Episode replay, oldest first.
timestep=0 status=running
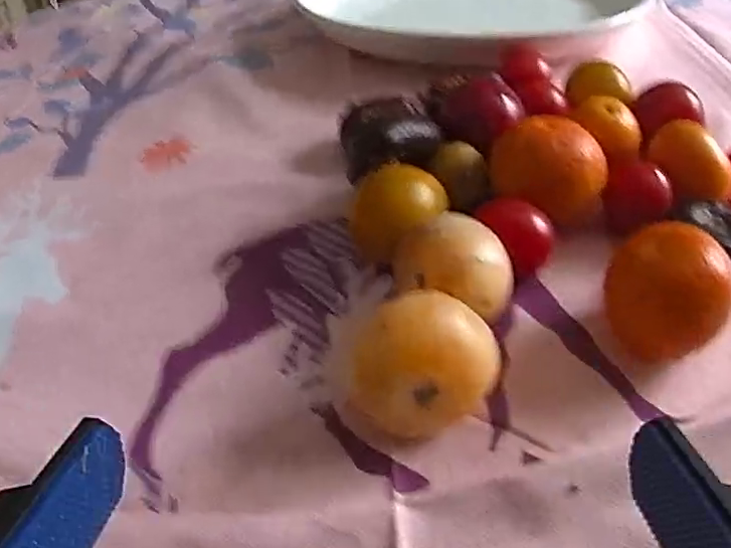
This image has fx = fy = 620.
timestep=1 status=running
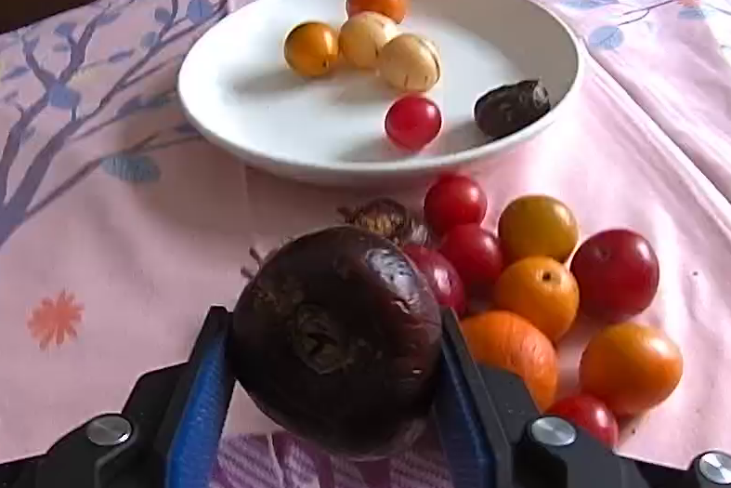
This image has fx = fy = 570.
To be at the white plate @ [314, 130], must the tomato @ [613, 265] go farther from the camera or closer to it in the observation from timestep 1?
Farther.
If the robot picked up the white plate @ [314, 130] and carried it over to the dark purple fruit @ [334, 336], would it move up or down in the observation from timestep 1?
Down.
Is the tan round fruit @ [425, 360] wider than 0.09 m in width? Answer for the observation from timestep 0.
No.
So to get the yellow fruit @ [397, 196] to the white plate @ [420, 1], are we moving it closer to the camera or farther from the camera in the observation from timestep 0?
Farther.
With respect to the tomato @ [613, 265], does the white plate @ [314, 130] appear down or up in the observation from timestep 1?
Up.
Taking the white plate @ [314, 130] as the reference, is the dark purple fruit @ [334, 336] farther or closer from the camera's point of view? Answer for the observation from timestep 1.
Closer.
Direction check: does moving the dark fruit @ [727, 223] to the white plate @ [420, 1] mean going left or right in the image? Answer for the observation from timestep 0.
Left.
